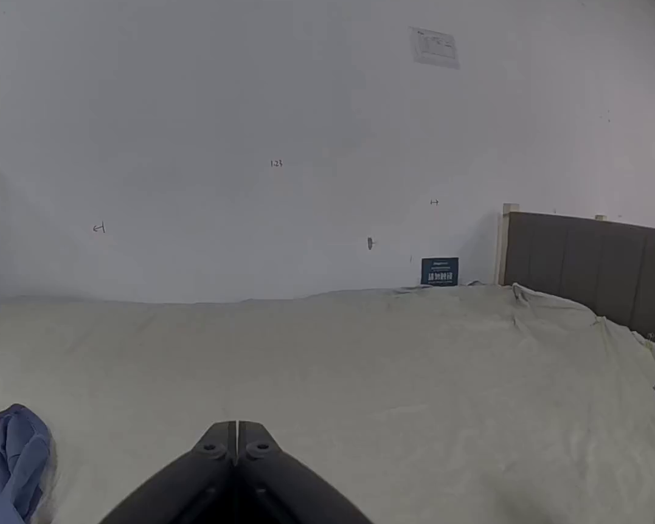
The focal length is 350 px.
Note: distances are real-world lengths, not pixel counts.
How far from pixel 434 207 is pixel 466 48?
0.73 meters

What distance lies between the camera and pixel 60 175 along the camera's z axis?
956 millimetres

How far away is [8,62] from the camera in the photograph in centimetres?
80.3

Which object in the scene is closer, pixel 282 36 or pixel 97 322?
pixel 97 322

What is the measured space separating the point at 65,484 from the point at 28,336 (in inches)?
22.71

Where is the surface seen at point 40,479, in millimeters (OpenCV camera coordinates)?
(-320, 265, 249)

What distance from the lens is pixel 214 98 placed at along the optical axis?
1.06 metres

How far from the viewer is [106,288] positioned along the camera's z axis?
1.06 metres

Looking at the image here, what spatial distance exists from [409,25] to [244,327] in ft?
4.27

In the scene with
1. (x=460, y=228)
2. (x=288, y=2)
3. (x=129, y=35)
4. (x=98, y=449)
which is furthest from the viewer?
(x=460, y=228)

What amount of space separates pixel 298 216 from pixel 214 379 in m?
0.74

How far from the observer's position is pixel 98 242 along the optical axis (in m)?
1.03

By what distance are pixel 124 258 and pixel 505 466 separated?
121.5 cm

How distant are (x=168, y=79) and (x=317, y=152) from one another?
588 mm

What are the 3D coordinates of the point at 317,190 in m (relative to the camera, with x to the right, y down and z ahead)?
(-0.029, -0.250, 1.202)

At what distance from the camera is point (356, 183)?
1233 millimetres

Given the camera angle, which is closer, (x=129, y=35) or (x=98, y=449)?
(x=98, y=449)

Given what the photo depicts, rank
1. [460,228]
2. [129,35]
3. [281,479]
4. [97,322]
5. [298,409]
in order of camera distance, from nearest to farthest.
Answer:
1. [281,479]
2. [298,409]
3. [97,322]
4. [129,35]
5. [460,228]

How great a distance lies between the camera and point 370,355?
0.72 meters

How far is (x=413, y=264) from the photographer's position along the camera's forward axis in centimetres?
133.7

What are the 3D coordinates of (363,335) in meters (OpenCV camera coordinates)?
(0.091, 0.176, 0.828)

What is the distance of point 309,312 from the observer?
1.01 metres

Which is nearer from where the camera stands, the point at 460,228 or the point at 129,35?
the point at 129,35
